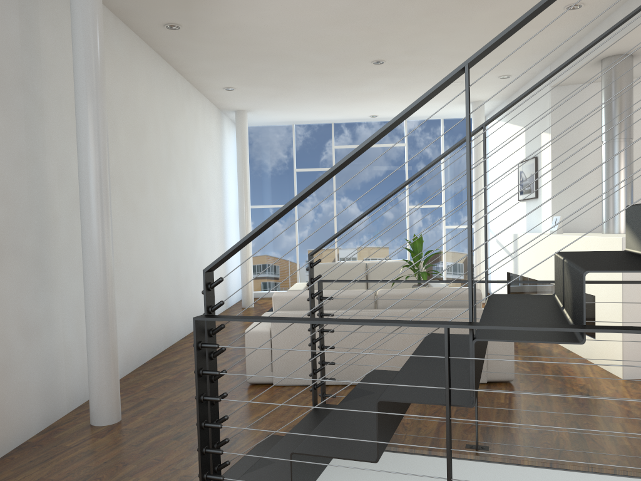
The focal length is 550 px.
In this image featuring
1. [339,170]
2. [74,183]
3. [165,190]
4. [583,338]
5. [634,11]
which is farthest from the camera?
[165,190]

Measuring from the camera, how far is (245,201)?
22.2 ft

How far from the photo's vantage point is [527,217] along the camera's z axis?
5.91 metres

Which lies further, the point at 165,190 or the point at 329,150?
the point at 329,150

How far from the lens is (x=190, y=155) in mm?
5383

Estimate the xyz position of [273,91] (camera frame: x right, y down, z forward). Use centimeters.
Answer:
(-50, -172, 586)

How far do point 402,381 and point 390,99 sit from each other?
5.28 metres

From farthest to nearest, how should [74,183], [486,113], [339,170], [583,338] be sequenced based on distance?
[486,113] > [74,183] > [339,170] > [583,338]

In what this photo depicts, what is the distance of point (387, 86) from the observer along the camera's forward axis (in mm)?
5785

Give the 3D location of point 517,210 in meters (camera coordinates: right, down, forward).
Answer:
(2.22, -0.50, 6.26)

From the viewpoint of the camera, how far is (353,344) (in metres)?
3.31

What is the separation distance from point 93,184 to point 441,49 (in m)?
3.15

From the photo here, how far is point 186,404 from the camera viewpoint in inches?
120

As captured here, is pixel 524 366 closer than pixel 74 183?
No

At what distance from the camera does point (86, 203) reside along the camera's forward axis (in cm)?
270

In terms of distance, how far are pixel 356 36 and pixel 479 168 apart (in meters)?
2.93

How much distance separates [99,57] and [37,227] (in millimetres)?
885

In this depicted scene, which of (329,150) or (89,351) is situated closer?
(89,351)

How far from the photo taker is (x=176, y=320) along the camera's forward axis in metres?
4.83

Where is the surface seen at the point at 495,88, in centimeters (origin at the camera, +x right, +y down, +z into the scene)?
(189, -180, 600)

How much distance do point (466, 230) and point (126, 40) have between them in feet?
17.2

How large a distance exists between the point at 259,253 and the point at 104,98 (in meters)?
5.18

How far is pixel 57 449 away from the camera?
246cm
